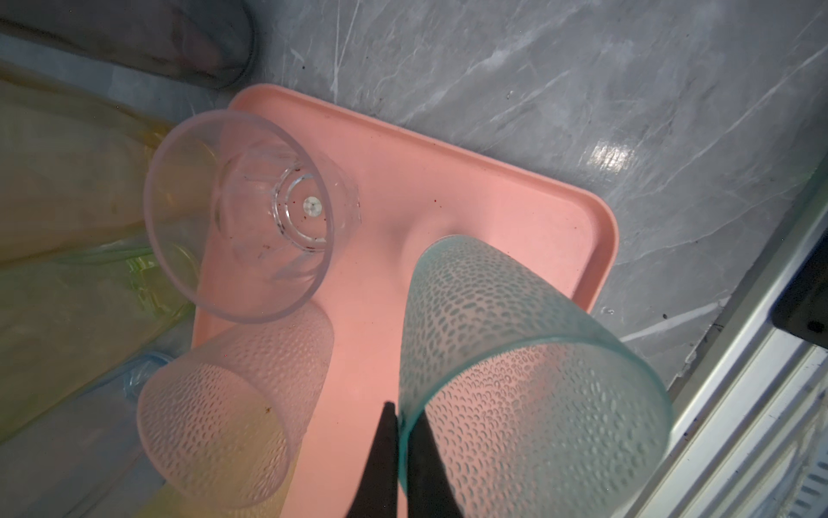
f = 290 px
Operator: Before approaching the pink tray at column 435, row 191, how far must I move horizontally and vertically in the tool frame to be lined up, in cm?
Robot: right: 2.1cm, up: 3.4cm
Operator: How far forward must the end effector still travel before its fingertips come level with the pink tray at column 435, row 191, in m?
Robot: 0.133m
